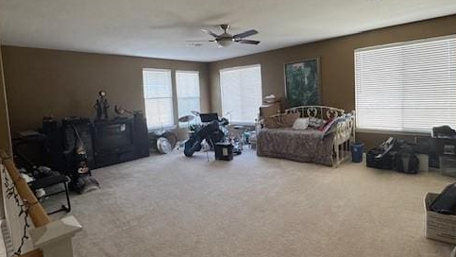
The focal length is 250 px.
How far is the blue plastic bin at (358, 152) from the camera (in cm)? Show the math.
Opposite edges: (357, 143), (357, 162)
True size ≈ 38.7 cm
Size in the image = 162 − 143 = 19 px
Distance = focal length × true size / size in the image = 250 × 38.7 / 19 = 509.2 cm
